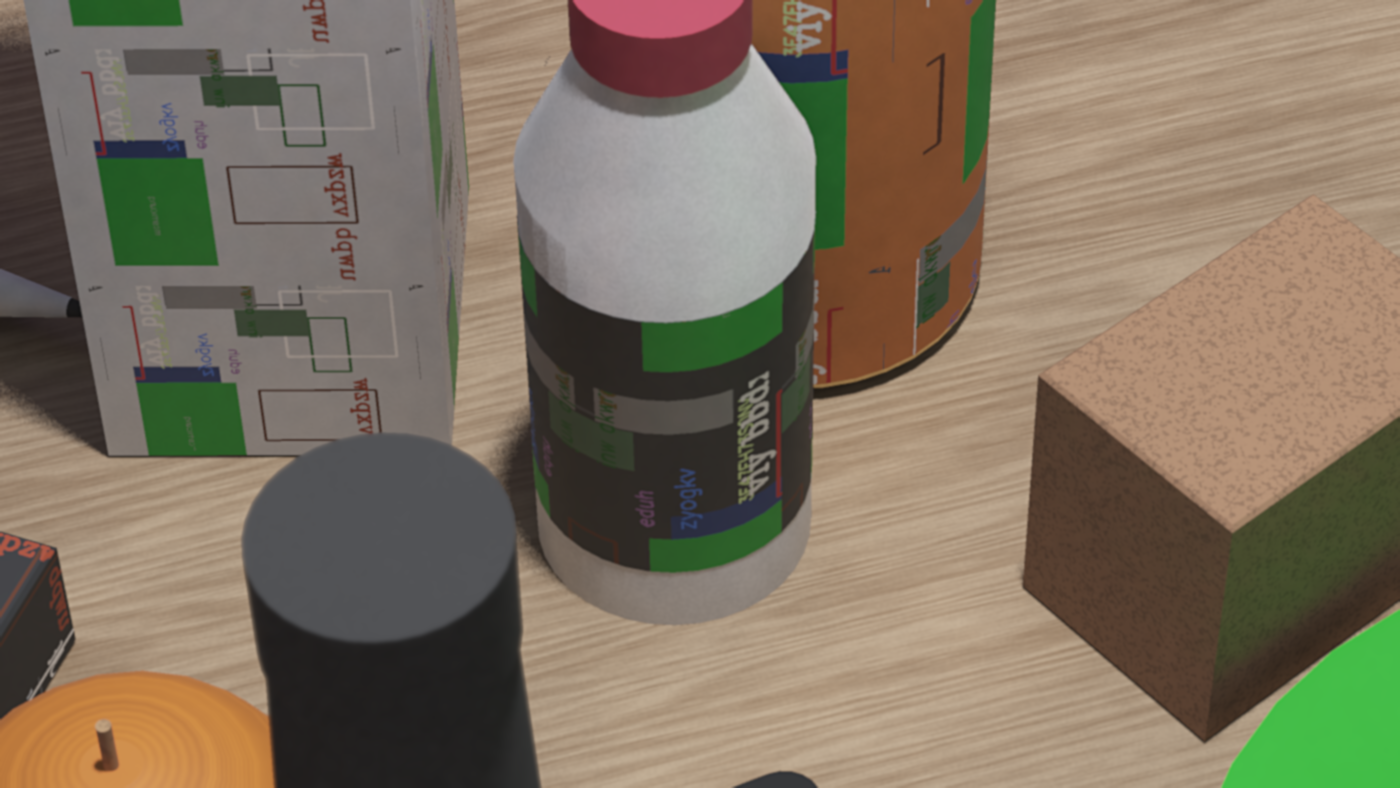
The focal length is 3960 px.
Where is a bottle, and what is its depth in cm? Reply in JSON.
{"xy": [668, 312], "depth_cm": 65.9}
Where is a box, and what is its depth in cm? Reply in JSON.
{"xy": [1228, 469], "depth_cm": 66.6}
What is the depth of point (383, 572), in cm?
42.9
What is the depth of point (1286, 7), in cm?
83.0
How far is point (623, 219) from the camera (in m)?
0.649
